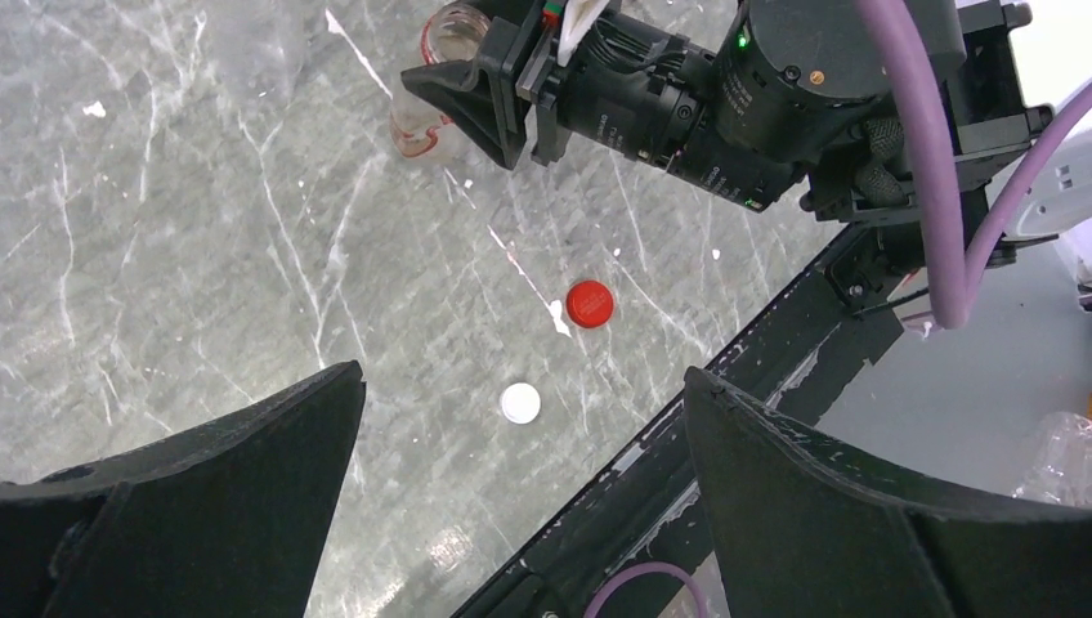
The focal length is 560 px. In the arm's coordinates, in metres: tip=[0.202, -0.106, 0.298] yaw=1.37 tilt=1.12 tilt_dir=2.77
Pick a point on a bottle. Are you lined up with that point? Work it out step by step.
Bottle: pixel (430, 140)
Where the gripper would land if lowered straight down: (410, 408)
Gap right in the image ~ -0.001 m
Gap up in the image ~ 0.193 m
Image right, in the arm's axes = (cos(yaw), sin(yaw)) = (cos(1.37), sin(1.37)) = (0.199, 0.980)
Image up, in the arm's axes = (-sin(yaw), cos(yaw)) = (-0.980, 0.199)
Move = gap right * image right + gap up * image up = -0.001 * (0.199, 0.980) + 0.193 * (-0.980, 0.199) = (-0.189, 0.037) m
Target = tip + move = (0.202, -0.106) + (-0.189, 0.037) = (0.013, -0.069) m
Length of the move = sqrt((-0.189)**2 + 0.037**2) = 0.193 m
Lined up (within 0.02 m)? 0.193 >= 0.02, so no
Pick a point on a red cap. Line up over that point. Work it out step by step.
Red cap: pixel (589, 303)
Where the gripper would land if lowered straight down: (410, 408)
Gap right in the image ~ 0.141 m
Gap up in the image ~ 0.089 m
Image right, in the arm's axes = (cos(yaw), sin(yaw)) = (cos(1.37), sin(1.37)) = (0.199, 0.980)
Image up, in the arm's axes = (-sin(yaw), cos(yaw)) = (-0.980, 0.199)
Move = gap right * image right + gap up * image up = 0.141 * (0.199, 0.980) + 0.089 * (-0.980, 0.199) = (-0.059, 0.156) m
Target = tip + move = (0.202, -0.106) + (-0.059, 0.156) = (0.143, 0.050) m
Length of the move = sqrt((-0.059)**2 + 0.156**2) = 0.167 m
Lined up to begin with (within 0.02 m)? 0.167 >= 0.02, so no
